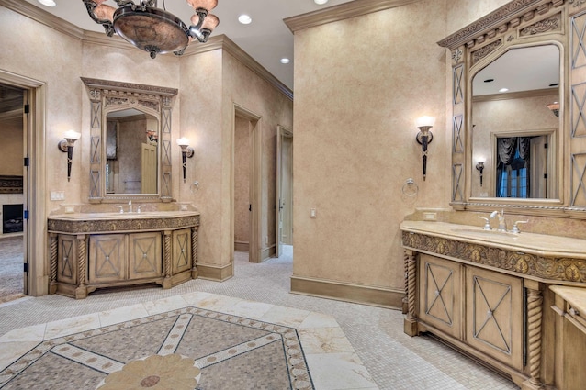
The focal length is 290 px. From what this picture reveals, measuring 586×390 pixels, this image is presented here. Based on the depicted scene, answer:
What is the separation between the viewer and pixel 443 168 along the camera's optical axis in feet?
10.4

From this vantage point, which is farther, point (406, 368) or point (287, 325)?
point (287, 325)

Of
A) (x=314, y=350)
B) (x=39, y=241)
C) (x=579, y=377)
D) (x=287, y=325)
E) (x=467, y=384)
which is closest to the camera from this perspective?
(x=579, y=377)

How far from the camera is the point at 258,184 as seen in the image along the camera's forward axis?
17.9ft

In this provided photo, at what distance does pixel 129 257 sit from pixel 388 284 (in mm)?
3330

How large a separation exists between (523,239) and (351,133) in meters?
2.07

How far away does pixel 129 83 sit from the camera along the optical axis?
4313 millimetres

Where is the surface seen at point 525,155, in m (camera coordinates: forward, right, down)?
(2.55, 2.05, -0.35)

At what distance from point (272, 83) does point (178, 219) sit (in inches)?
130

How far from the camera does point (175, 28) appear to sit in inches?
83.1

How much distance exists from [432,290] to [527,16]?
2.51m

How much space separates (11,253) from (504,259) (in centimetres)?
834

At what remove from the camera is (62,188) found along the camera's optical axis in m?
3.93

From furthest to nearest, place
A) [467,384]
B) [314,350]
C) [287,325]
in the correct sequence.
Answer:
[287,325] > [314,350] > [467,384]

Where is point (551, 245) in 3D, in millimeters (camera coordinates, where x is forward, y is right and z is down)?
(1884, 1680, 328)

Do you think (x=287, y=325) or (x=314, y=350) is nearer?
(x=314, y=350)

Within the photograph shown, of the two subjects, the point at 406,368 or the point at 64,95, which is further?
the point at 64,95

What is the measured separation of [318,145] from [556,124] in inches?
90.4

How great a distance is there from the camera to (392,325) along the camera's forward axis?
9.68 feet

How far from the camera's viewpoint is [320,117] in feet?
12.3

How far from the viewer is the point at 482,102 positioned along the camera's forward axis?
2.85 m

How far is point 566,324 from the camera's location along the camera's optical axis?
1.75m

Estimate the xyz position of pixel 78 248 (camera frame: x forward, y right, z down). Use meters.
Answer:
(3.63, -2.68, 0.67)
